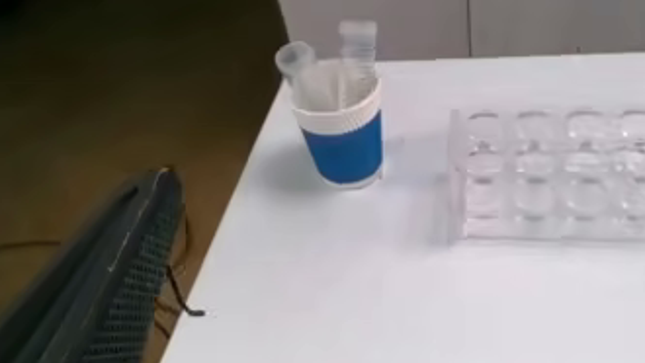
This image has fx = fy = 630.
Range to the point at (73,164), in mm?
1960 millimetres
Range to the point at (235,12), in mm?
2388 millimetres
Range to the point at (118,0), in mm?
2648 millimetres
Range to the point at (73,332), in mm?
80 millimetres
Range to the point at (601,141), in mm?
444 millimetres
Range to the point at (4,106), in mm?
2280 millimetres
